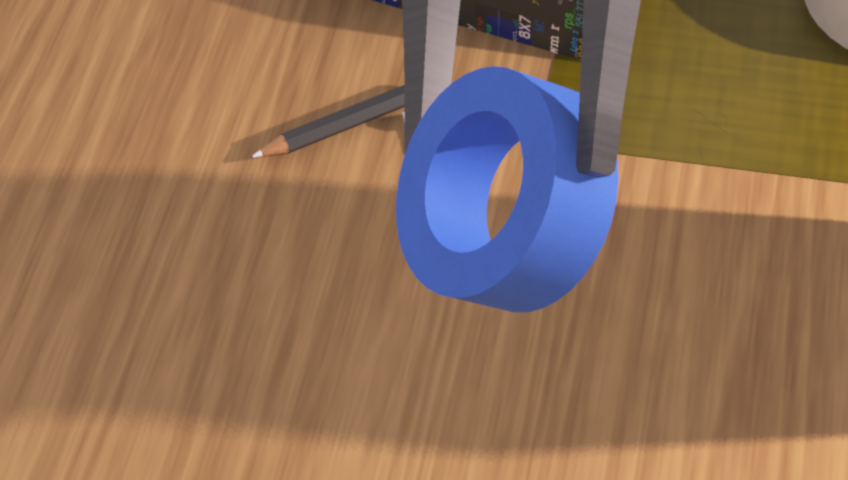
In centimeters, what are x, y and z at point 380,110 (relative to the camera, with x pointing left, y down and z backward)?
(2.0, -5.9, -92.5)

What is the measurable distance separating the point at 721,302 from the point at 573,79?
0.483 feet

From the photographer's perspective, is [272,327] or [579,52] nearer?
[272,327]

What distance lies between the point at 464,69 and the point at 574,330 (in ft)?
0.542

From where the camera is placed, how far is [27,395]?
82.4 cm

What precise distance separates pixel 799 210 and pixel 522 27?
16.0 cm

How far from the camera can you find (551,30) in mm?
949

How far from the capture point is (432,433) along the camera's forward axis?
80.9cm

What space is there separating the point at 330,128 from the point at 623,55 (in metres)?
0.486

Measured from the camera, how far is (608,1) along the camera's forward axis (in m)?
0.436

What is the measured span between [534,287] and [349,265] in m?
0.431

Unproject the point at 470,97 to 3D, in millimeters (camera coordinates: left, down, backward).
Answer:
(-10, -32, -457)

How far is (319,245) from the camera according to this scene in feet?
2.882

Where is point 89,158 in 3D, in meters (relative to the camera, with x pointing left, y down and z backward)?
(0.150, -0.037, -0.916)

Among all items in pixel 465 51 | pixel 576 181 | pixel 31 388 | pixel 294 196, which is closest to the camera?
pixel 576 181

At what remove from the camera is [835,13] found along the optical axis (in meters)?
0.947

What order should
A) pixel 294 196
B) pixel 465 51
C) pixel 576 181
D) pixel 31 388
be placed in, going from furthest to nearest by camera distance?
pixel 465 51
pixel 294 196
pixel 31 388
pixel 576 181

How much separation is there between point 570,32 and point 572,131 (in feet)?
1.684

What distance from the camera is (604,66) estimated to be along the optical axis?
435 millimetres

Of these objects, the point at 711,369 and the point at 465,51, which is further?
the point at 465,51

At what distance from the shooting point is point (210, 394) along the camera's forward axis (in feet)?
2.703

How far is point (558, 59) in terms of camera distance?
956mm

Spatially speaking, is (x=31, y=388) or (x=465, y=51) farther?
(x=465, y=51)
